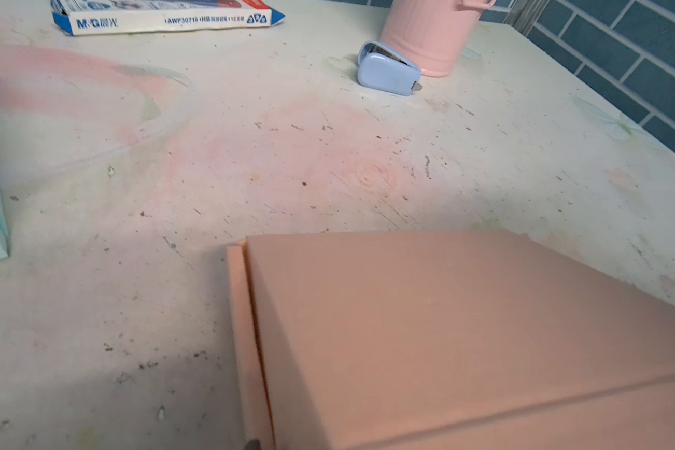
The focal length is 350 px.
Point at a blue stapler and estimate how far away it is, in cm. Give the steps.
Pixel: (389, 73)
Endpoints: (358, 57), (416, 84)
Apparent span = sqrt((416 - 358)**2 + (84 - 57)**2) = 64 px
Physical span ~ 6.1 cm
Depth = focal length * physical span / apparent span = 350 * 6.1 / 64 = 33.4 cm
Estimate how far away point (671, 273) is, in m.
0.279
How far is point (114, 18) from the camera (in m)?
0.283
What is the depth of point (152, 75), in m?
0.270
